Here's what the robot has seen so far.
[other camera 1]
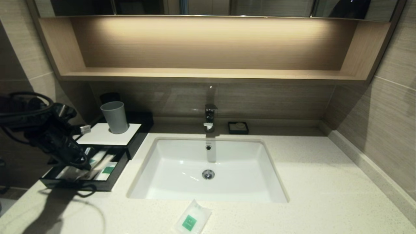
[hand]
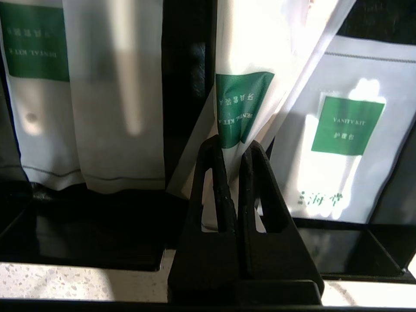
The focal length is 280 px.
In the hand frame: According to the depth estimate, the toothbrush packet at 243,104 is 11.9cm from the camera.
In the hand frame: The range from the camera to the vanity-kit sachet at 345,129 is 13.7cm.
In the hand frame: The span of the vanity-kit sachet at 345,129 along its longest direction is 9.5cm.
